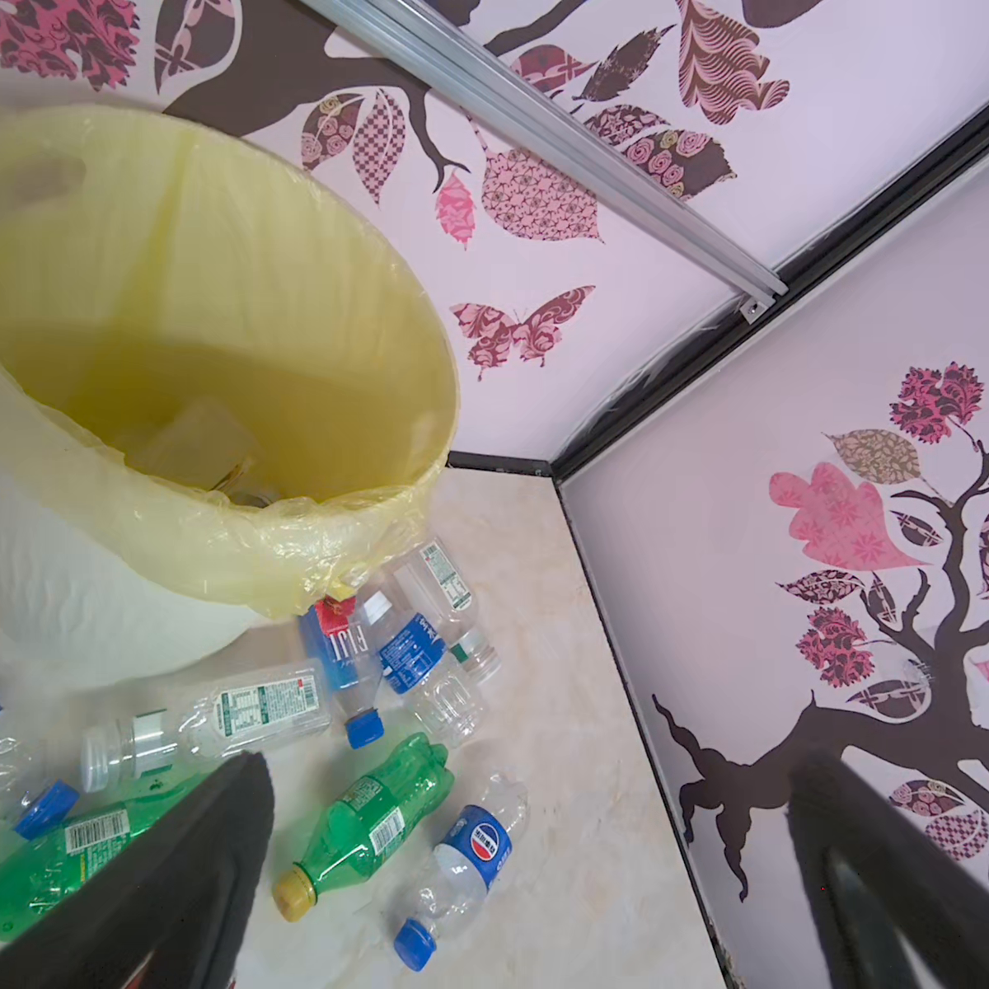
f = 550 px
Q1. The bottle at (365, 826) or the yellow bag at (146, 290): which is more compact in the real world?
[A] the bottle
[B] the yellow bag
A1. A

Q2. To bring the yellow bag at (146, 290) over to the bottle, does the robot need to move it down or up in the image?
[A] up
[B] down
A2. B

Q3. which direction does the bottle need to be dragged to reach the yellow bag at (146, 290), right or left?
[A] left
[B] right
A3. A

